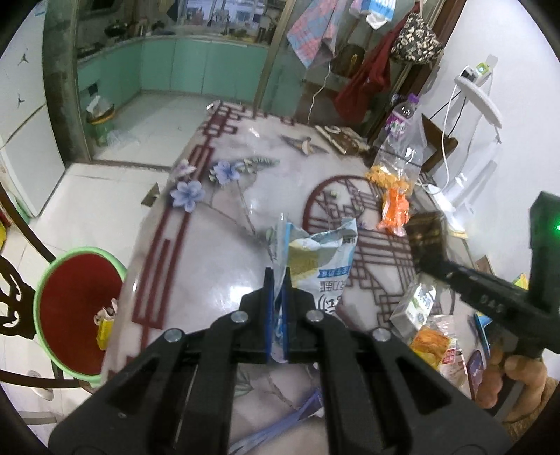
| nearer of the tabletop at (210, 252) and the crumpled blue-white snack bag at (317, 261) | crumpled blue-white snack bag |
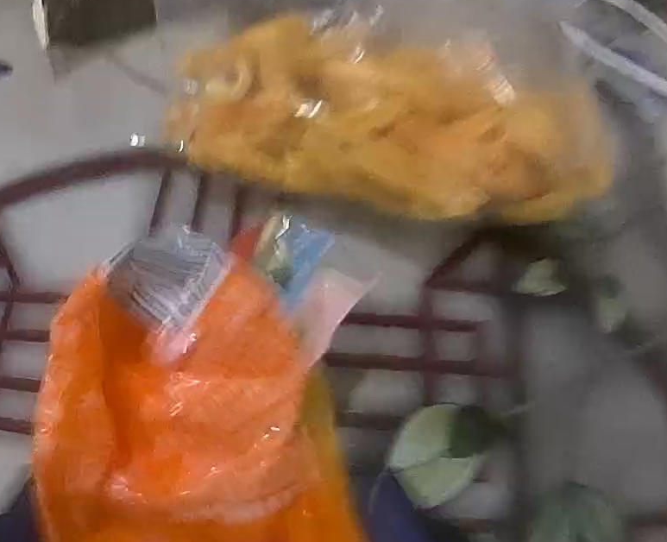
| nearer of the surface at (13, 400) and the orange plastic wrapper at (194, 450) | orange plastic wrapper at (194, 450) |
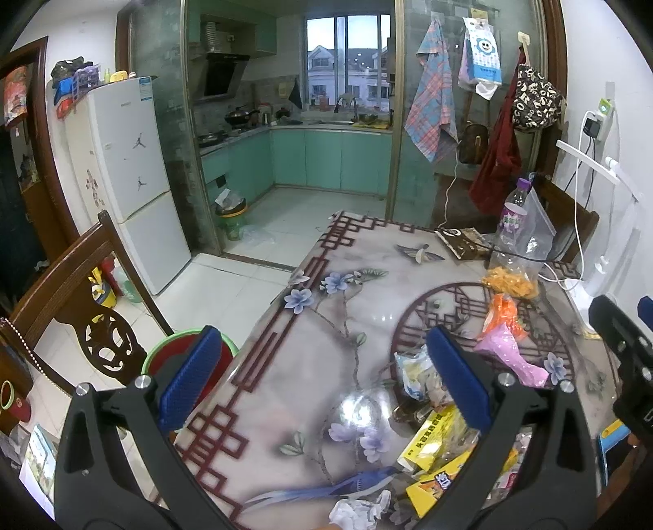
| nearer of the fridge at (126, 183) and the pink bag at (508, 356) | pink bag |
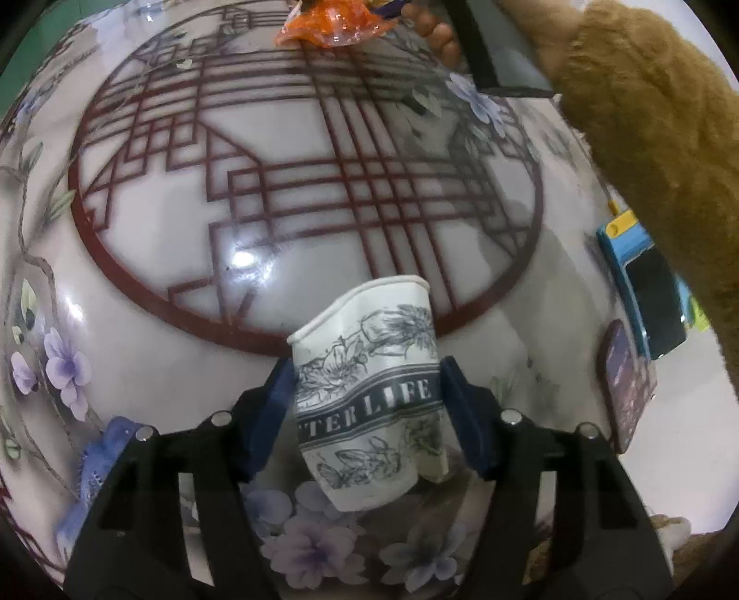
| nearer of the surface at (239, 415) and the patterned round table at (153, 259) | surface at (239, 415) |
